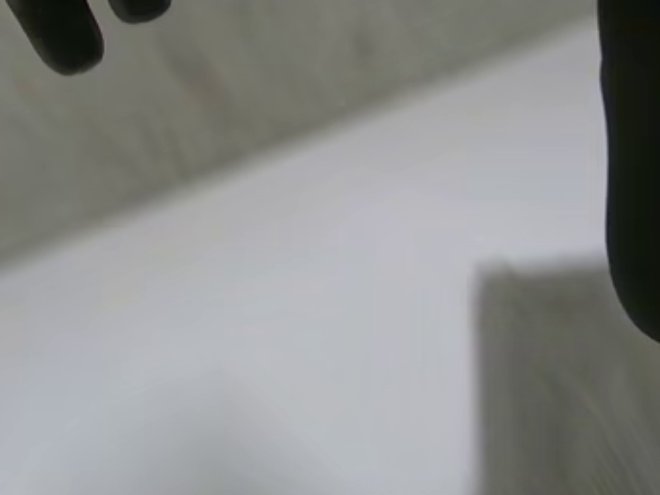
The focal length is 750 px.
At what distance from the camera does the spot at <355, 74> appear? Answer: 0.788 meters
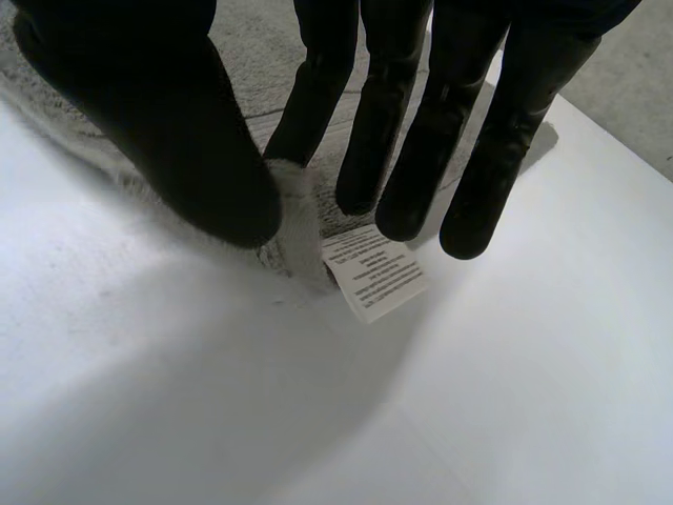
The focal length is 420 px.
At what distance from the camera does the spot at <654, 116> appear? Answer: 0.496 meters
